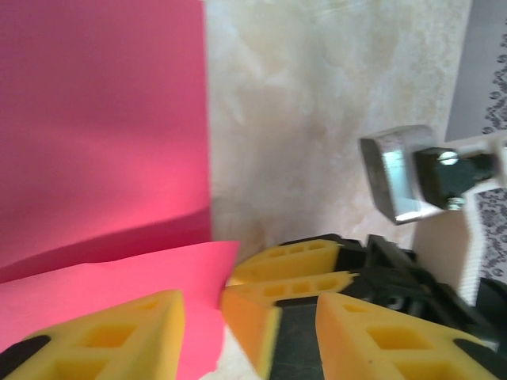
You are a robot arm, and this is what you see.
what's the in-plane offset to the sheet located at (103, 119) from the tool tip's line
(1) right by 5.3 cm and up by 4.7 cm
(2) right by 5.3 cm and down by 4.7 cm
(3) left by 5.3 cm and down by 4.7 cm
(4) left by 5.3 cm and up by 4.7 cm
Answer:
4
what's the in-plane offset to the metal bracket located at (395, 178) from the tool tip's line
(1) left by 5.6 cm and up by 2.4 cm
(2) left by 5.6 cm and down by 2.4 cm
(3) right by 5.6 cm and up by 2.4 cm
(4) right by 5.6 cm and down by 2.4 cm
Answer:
3
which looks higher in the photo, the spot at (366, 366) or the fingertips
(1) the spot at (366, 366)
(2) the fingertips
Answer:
2
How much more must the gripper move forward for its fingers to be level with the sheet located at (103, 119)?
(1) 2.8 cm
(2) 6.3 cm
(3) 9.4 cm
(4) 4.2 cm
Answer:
4
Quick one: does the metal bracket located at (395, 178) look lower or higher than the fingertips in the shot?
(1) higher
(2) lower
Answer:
1
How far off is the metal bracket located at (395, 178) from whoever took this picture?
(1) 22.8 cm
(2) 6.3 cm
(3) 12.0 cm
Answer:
3
